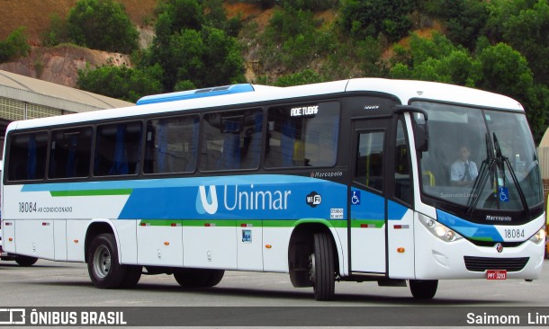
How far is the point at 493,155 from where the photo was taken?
13.8 m

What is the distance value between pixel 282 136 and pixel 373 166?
6.27 ft

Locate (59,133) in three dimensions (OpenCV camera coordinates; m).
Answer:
(-4.28, -0.62, 19.91)

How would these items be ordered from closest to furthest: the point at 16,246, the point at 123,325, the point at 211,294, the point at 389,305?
the point at 123,325, the point at 389,305, the point at 211,294, the point at 16,246

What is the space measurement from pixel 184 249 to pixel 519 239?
5815mm

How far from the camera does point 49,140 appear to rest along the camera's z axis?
65.8 feet

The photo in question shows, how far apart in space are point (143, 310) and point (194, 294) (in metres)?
3.42

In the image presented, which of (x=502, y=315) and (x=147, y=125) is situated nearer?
(x=502, y=315)

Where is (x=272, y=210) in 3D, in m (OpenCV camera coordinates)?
(-0.03, 0.71, 15.20)

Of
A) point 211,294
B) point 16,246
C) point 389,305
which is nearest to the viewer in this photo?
point 389,305

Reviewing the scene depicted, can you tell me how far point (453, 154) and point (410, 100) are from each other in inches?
36.6

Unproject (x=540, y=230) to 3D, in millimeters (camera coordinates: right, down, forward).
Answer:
(3745, 932, 14051)

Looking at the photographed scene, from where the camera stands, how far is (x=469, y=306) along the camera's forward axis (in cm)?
1373

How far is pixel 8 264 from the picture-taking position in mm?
29941

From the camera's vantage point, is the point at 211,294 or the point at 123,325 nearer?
the point at 123,325

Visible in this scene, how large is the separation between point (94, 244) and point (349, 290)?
485cm

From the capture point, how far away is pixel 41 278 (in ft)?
73.3

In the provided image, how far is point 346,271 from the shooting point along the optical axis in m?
14.0

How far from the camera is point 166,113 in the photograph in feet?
57.4

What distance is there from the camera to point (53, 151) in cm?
1987

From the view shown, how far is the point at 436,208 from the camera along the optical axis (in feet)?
43.3

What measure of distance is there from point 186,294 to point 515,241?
19.5 ft

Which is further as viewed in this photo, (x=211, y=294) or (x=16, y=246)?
(x=16, y=246)
